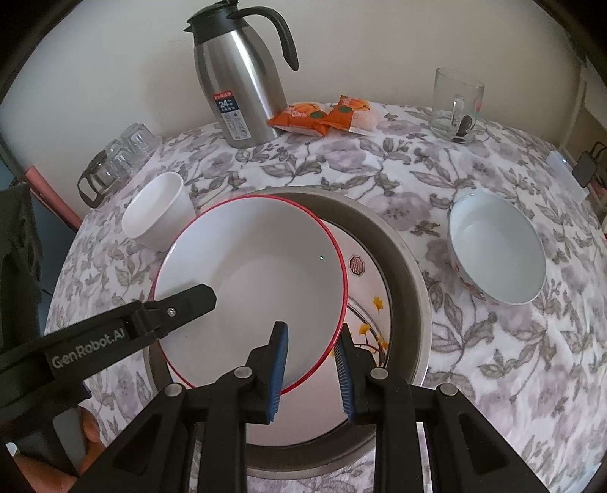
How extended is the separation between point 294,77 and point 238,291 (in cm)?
45.4

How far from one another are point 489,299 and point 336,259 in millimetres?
134

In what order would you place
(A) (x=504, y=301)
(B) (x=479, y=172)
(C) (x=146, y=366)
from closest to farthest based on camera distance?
1. (A) (x=504, y=301)
2. (C) (x=146, y=366)
3. (B) (x=479, y=172)

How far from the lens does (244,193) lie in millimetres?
301

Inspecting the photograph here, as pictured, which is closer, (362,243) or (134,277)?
(362,243)

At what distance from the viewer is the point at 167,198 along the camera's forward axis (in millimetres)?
302

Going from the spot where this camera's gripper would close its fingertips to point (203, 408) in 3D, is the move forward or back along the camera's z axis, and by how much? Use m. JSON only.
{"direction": "back", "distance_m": 0.068}

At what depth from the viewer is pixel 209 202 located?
30.9cm

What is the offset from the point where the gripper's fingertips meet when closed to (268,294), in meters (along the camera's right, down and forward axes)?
(-0.028, -0.017, 0.032)

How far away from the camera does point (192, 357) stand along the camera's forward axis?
0.121 meters

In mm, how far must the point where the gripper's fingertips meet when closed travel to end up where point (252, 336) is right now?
47

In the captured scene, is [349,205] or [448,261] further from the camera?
[448,261]

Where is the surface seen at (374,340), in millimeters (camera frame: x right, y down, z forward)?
(45, 49, 146)

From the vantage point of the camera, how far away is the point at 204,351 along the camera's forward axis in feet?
0.426

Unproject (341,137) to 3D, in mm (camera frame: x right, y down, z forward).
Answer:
(52, -199, 316)

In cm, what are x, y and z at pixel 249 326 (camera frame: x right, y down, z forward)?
(-4.1, 4.2, 15.7)

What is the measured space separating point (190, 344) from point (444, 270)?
0.226 m

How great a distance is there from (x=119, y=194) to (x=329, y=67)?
0.535 meters

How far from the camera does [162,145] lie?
1.518 feet

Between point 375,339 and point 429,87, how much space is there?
49.4 cm

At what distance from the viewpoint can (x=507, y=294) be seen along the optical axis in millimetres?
171

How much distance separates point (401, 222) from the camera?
235 mm

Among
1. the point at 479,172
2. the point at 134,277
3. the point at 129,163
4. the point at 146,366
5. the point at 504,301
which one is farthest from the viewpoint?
the point at 129,163

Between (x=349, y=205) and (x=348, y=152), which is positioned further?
(x=348, y=152)

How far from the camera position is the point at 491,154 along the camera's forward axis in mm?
258

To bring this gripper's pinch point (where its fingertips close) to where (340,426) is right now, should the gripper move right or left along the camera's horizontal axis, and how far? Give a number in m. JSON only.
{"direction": "right", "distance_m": 0.019}

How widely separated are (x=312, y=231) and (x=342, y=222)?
2.29 inches
